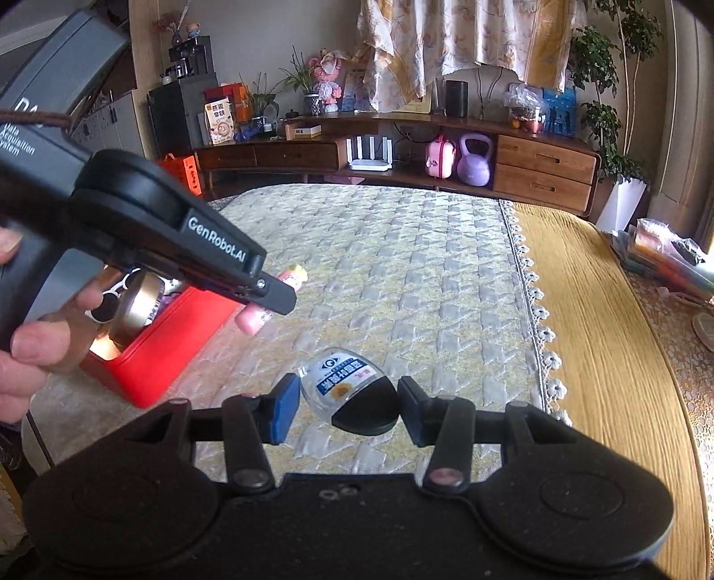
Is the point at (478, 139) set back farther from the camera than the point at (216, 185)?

no

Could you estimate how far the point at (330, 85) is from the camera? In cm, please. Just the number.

167

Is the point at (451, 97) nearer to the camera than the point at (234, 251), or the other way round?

point at (234, 251)

